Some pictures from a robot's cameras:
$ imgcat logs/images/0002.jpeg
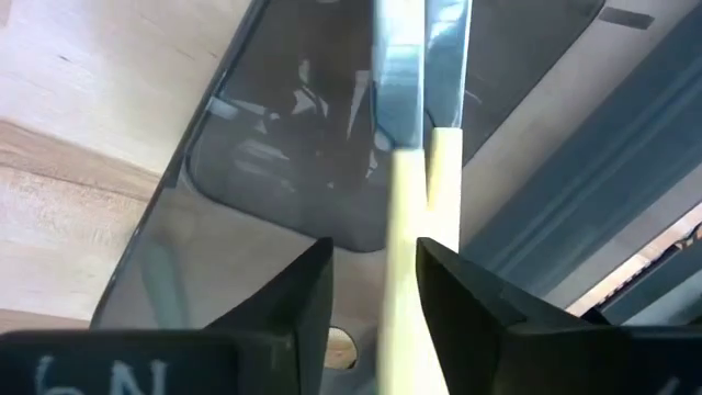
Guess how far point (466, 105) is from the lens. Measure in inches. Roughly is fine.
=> About 7 inches.
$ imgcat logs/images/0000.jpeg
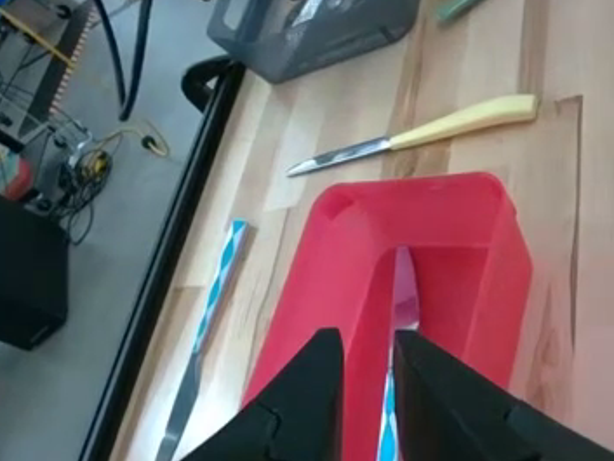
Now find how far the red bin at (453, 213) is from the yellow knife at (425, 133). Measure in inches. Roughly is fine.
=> About 4 inches.
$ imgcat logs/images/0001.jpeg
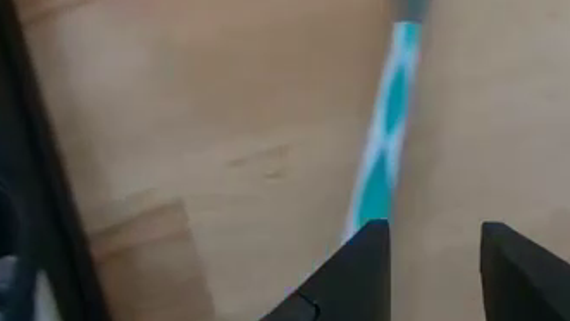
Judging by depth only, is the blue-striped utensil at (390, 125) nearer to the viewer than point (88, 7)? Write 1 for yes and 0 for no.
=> 1
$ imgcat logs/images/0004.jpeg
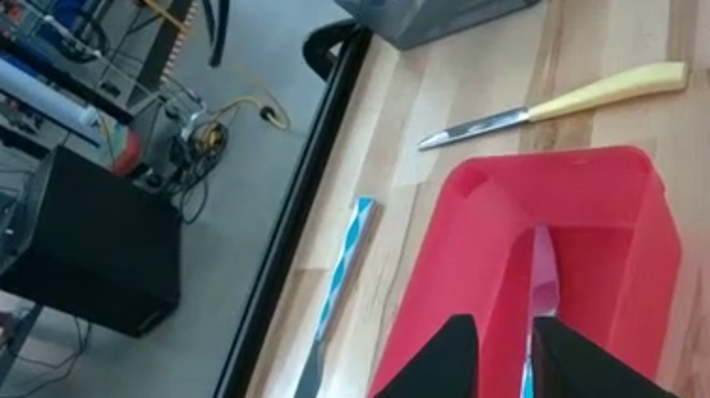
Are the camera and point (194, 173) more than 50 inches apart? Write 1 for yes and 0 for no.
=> 1
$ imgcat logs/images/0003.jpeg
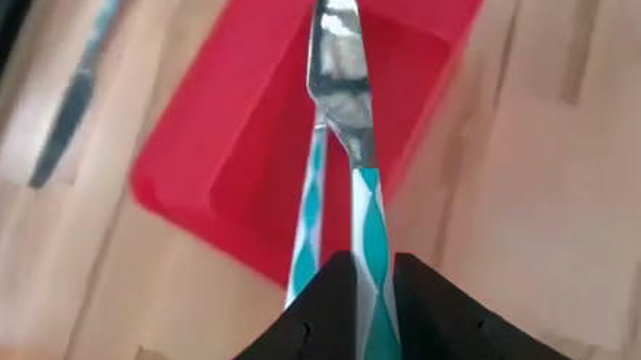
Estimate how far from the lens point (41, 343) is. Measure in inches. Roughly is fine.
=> About 12 inches.
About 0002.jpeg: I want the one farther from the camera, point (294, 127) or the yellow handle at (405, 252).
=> Point (294, 127).
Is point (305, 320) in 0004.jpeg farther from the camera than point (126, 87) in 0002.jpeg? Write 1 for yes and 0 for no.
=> 1
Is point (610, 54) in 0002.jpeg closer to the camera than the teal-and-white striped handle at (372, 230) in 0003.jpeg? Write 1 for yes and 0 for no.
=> 0
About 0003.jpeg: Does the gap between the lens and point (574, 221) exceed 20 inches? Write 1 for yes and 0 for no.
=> 0
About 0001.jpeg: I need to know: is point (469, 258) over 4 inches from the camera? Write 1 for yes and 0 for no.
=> 1
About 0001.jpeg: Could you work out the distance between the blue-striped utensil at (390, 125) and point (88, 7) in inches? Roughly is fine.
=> About 4 inches.
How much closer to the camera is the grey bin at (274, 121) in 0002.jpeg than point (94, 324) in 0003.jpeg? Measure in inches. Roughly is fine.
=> 6 inches.
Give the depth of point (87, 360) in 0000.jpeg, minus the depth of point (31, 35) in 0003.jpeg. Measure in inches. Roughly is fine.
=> 72 inches.
